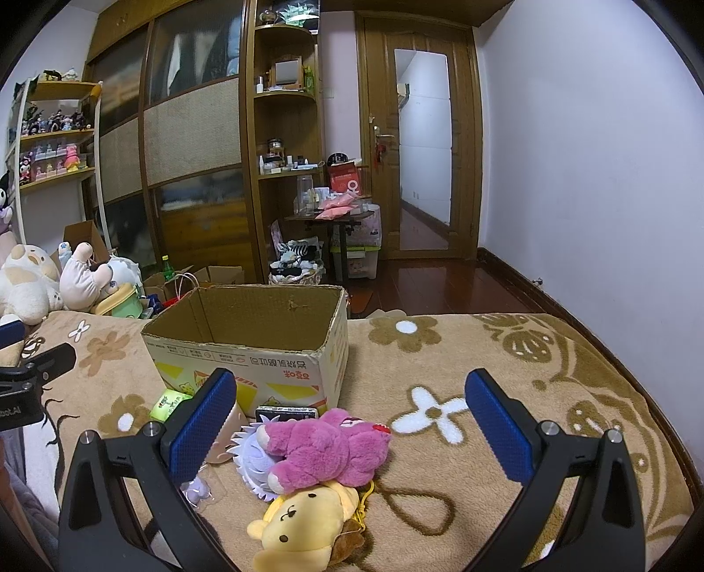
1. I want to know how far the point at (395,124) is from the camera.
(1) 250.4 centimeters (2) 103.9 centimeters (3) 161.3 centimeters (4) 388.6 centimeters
3
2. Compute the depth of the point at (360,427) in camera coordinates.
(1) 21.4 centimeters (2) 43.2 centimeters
1
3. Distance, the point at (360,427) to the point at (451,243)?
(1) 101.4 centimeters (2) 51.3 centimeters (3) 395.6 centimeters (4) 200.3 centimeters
4
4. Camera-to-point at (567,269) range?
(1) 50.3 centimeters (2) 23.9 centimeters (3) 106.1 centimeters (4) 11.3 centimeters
3
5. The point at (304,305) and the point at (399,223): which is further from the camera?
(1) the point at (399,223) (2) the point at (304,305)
1
